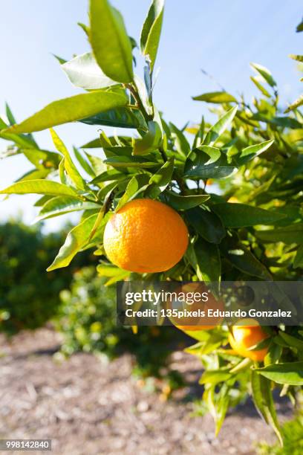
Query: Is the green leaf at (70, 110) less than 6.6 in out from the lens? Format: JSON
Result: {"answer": false}
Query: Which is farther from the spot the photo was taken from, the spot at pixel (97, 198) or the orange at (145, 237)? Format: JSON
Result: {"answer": "spot at pixel (97, 198)"}
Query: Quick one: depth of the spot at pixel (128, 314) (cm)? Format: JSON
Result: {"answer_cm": 59.2}
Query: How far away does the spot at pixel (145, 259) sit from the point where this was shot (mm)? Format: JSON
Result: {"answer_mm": 450}
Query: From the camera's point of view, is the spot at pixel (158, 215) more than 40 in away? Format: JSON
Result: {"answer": false}
